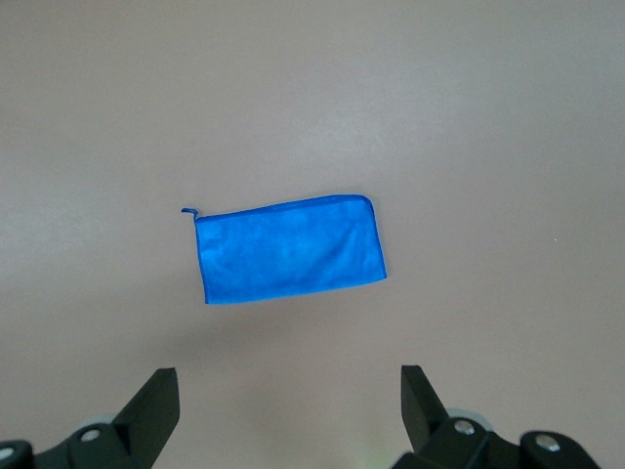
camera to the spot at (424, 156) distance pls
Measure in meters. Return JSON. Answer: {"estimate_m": 0.597}
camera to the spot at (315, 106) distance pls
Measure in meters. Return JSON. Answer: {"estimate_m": 0.589}
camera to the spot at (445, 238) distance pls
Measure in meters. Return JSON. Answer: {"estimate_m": 0.612}
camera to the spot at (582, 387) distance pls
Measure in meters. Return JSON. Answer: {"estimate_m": 0.640}
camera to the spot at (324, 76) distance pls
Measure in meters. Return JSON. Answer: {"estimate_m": 0.584}
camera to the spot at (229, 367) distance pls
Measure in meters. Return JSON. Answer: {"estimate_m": 0.639}
